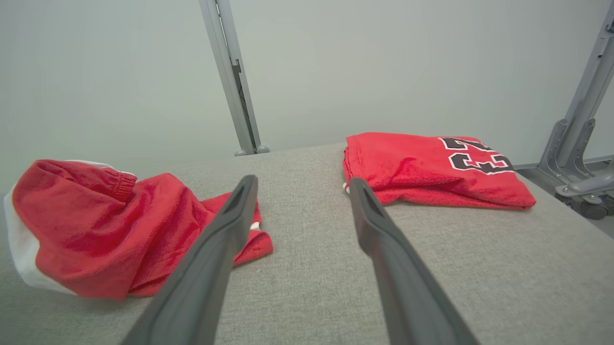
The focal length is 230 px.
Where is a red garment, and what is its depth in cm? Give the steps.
Location: (116, 228)
Edges: (107, 297), (123, 173)
Apparent size = √((123 - 107)² + (297 - 173)²) = 125 px
Actual size ≈ 10.8 cm
Distance = focal length · actual size / apparent size = 230 · 10.8 / 125 = 19.9 cm
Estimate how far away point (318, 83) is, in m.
0.632
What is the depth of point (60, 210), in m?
0.166
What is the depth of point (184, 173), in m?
0.392
